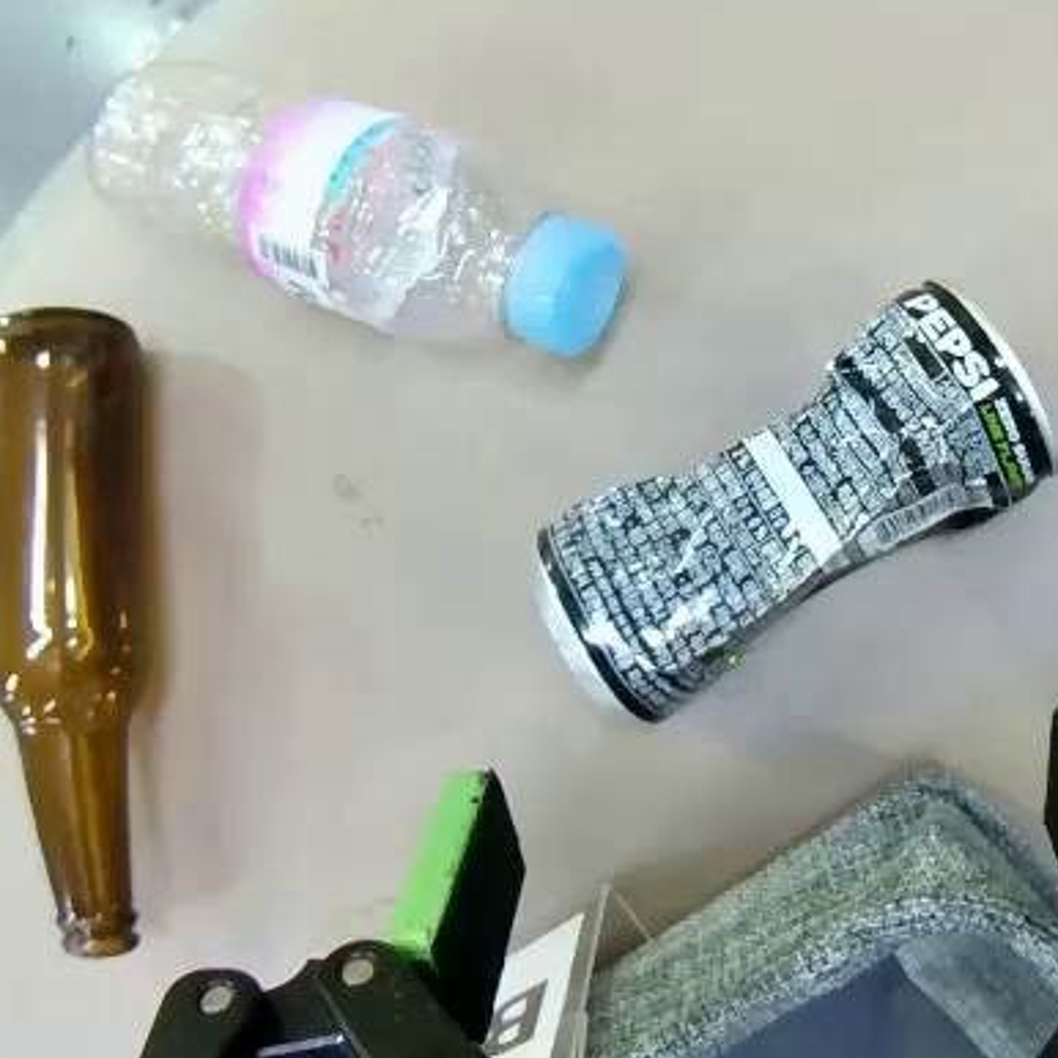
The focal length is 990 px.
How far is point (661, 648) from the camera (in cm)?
19.8
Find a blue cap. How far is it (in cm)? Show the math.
Location: (566, 286)
Edges: (534, 344), (593, 226)
Size in pixels = √((593 − 534)² + (344 − 226)²) = 132 px
True size ≈ 3.1 cm
Depth = focal length × true size ÷ size in pixels = 990 × 3.1 ÷ 132 = 23.2 cm
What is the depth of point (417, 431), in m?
0.264
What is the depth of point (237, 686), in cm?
26.9
